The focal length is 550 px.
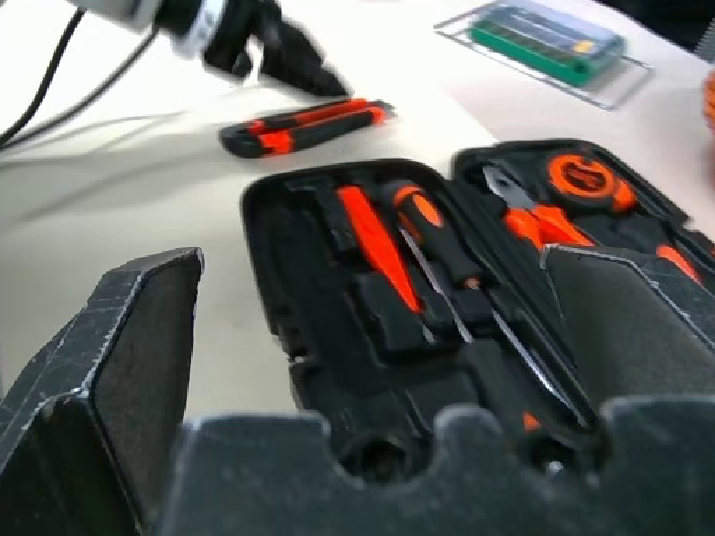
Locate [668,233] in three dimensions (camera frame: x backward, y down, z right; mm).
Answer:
(-362, -22, 202)

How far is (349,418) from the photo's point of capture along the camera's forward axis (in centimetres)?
24.4

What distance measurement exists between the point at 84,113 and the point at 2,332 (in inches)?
7.79

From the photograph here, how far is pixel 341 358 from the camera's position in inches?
10.56

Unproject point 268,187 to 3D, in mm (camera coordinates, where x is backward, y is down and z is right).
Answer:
(-337, -50, -55)

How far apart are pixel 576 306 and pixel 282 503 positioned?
0.066m

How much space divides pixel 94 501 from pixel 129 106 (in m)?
0.406

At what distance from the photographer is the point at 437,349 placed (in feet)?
0.909

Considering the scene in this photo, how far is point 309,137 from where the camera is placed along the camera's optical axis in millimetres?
411

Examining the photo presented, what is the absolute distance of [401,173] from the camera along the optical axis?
1.221 ft

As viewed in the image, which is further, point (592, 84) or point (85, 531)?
point (592, 84)

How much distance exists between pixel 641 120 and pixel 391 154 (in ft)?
0.884

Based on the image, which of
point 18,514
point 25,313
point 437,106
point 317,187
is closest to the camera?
point 18,514

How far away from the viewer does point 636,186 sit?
394mm

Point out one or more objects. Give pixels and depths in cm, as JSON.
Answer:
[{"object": "thin red screwdriver", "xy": [366, 231], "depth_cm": 32.6}]

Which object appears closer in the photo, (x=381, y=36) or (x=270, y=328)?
(x=270, y=328)

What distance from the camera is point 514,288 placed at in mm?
308

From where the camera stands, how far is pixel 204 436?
0.049 meters
